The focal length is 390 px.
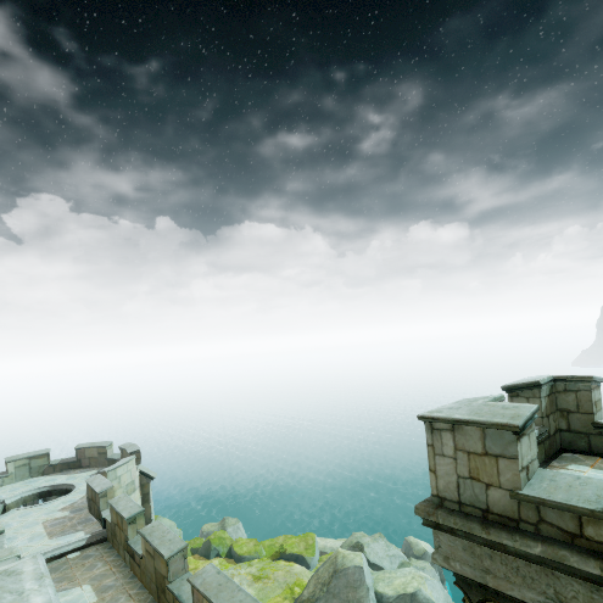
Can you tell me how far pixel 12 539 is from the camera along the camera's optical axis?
50.8ft

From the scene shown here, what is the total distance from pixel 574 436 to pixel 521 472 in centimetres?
333

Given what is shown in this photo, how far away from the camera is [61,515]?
685 inches

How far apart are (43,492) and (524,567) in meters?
25.9

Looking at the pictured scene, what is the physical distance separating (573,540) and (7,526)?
21.7 m

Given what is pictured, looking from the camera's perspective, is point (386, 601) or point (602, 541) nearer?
point (602, 541)

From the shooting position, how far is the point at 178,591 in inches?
385

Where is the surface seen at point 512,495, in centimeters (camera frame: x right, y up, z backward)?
(245, -227, -425)

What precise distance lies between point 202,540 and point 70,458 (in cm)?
1481

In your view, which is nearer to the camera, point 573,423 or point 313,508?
point 573,423

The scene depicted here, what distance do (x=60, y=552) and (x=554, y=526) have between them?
56.2 ft

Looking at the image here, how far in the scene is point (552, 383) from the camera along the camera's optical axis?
22.5 feet

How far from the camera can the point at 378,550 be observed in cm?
2677

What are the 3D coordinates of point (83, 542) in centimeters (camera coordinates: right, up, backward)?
(-846, -950, -1468)

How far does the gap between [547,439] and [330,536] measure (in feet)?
192

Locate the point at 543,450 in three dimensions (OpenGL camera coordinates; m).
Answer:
(4.13, -2.57, -6.28)

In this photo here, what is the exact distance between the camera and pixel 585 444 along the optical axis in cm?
649

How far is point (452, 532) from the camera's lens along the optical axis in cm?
474

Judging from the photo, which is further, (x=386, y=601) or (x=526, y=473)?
(x=386, y=601)

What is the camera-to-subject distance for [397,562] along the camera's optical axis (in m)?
26.8

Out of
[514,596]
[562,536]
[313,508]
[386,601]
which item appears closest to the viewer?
[562,536]

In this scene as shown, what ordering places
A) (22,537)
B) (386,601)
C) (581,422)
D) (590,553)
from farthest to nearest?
1. (386,601)
2. (22,537)
3. (581,422)
4. (590,553)

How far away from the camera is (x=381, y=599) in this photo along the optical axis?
70.4 ft
